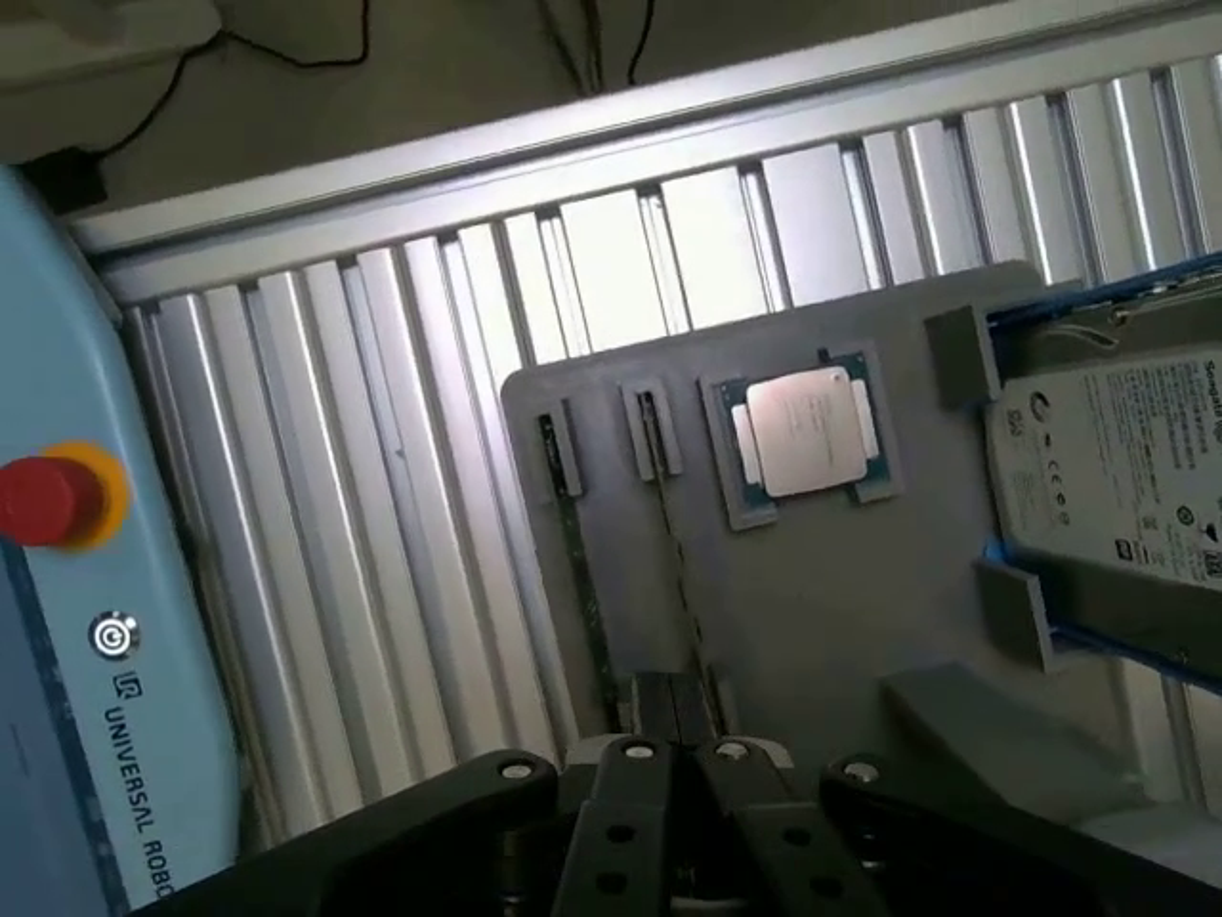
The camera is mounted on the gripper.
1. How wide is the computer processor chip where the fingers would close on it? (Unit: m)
0.038 meters
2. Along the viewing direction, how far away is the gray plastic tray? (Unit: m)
0.284 meters
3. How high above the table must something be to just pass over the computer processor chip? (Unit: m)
0.023 meters
